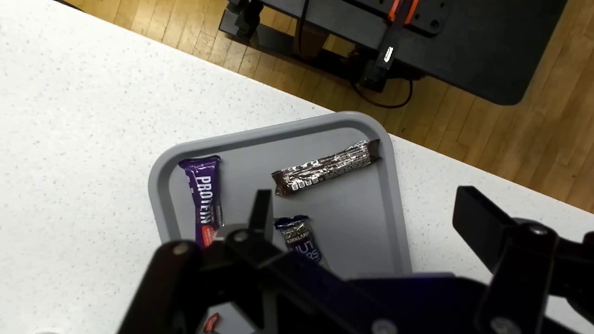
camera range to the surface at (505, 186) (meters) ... 0.45
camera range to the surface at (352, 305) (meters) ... 0.07
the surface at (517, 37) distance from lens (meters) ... 0.46
